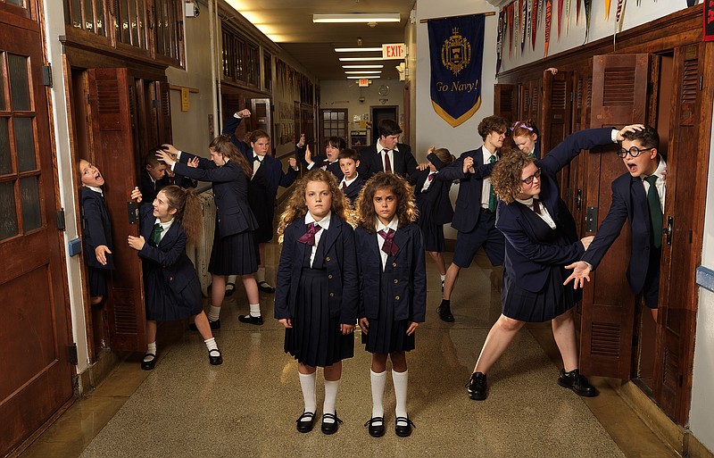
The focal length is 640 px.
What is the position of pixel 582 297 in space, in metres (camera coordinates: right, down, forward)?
(1.39, 0.42, 3.93)

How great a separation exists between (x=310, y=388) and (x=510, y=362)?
1.68m

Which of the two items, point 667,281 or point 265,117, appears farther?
point 265,117

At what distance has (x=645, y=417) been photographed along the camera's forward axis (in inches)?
142

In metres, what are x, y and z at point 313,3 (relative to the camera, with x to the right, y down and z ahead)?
(-0.61, -3.19, 9.04)

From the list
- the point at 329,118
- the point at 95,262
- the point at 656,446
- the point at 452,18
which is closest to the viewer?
the point at 656,446

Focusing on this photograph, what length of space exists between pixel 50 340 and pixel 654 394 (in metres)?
3.40

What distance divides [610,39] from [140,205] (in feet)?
11.1

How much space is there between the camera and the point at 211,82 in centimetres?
763

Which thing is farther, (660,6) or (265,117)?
(265,117)

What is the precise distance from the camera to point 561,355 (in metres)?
4.20

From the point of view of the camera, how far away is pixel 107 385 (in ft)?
13.7

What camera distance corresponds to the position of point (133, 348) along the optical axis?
4418 mm

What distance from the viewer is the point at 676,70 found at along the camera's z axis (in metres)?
3.20

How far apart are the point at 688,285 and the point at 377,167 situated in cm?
375

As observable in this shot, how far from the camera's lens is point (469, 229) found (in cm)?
512

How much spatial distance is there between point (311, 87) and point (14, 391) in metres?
18.4

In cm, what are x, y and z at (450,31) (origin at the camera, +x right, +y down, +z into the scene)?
(119, -252, 816)

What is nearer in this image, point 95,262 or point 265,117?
point 95,262

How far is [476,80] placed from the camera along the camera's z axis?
8.20 m

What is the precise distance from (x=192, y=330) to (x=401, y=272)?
2.58 metres

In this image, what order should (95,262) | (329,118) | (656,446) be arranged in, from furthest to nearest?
(329,118) > (95,262) > (656,446)

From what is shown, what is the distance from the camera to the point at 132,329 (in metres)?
4.40
